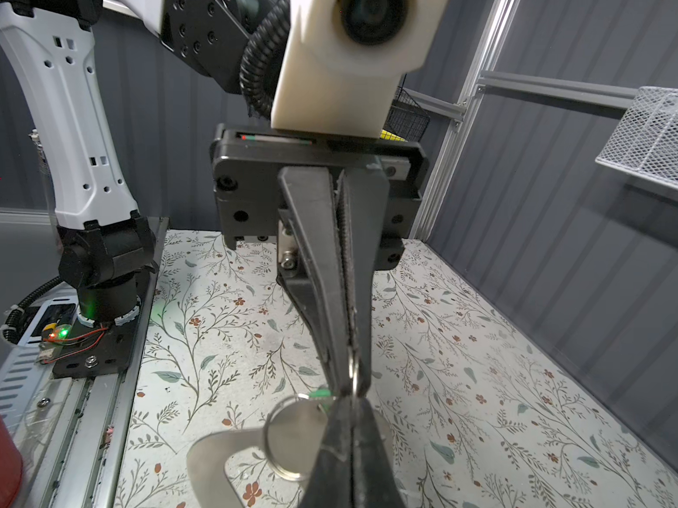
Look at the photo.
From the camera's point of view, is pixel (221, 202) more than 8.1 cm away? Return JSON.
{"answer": true}
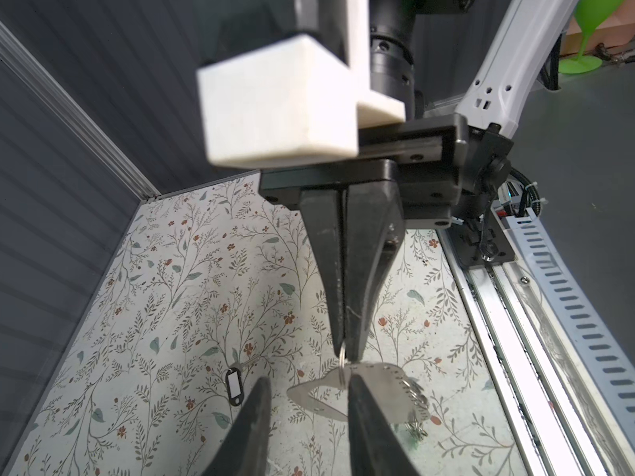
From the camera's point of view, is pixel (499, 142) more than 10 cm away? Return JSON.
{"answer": true}
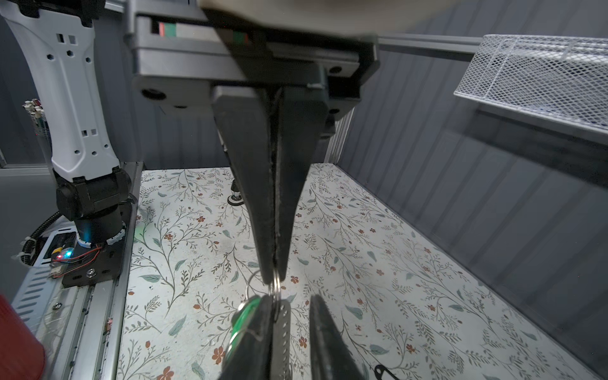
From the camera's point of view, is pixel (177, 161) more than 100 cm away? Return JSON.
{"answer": false}
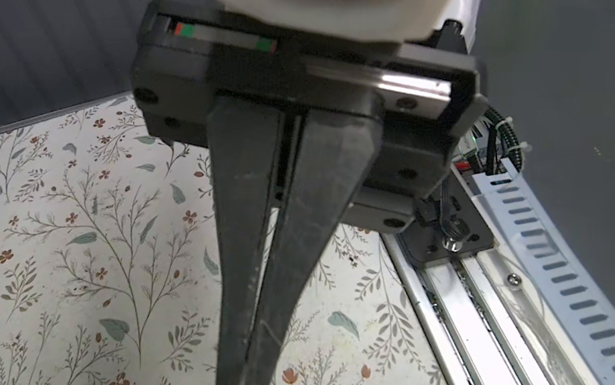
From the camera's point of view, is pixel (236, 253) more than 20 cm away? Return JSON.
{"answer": false}
